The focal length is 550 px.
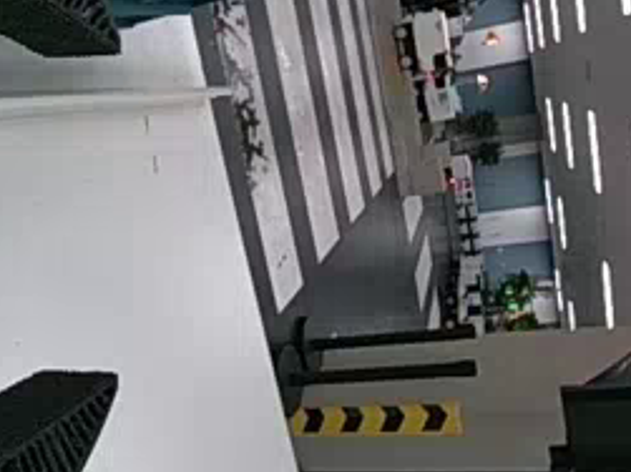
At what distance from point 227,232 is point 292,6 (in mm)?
3186

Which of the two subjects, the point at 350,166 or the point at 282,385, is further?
the point at 350,166

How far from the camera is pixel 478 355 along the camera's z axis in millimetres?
2811

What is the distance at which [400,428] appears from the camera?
2.428m

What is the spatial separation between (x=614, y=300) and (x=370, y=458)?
6604 mm

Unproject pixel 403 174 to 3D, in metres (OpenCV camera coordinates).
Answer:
(1.088, -0.765, 6.680)

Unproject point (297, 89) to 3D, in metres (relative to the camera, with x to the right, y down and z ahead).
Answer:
(-0.107, -0.919, 3.364)

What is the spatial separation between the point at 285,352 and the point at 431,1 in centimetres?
750.1

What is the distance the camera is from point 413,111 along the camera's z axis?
295.75 inches

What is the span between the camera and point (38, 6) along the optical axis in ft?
0.650

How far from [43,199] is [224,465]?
1.090 ft

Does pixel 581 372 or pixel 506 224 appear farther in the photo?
pixel 506 224

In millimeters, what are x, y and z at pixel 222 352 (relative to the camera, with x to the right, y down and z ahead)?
(-98, 123, 585)

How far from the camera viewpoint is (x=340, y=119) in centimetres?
428.3

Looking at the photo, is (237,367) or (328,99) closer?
(237,367)

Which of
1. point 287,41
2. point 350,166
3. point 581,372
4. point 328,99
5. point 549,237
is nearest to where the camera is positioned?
point 581,372

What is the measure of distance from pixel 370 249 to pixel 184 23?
4.262 m

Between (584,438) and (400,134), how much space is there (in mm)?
5496

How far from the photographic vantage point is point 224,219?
0.624 meters

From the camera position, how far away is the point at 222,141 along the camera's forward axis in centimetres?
228.5

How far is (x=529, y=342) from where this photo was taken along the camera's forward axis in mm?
2856

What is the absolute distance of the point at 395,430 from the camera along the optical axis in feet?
7.953

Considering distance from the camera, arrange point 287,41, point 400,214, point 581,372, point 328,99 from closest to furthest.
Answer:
1. point 581,372
2. point 287,41
3. point 328,99
4. point 400,214
